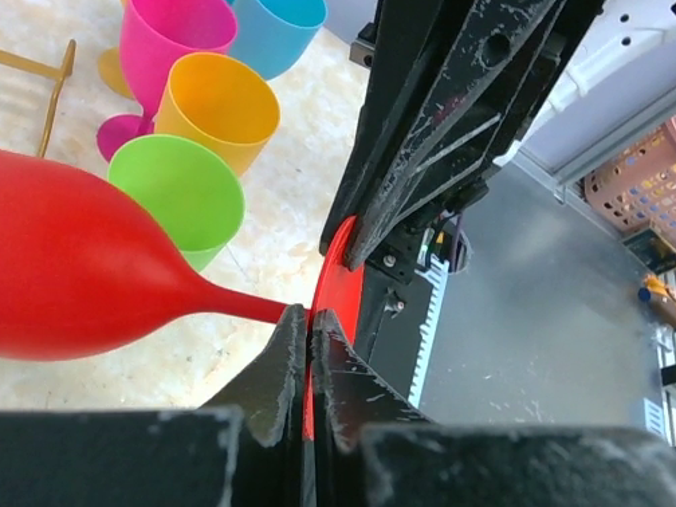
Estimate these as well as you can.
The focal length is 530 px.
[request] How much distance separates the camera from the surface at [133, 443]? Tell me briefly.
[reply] It's about 3 cm away.
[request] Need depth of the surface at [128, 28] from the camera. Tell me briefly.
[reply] Somewhere near 37 cm.
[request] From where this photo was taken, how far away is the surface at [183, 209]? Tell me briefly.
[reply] 36 cm.
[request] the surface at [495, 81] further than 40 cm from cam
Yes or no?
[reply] no
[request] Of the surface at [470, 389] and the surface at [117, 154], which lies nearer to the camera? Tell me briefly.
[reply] The surface at [117, 154], I think.
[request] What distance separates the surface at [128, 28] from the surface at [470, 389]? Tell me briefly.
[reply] My estimate is 47 cm.
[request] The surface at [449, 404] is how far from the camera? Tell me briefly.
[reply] Estimated at 55 cm.
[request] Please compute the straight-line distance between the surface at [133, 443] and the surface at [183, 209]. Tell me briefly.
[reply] 35 cm
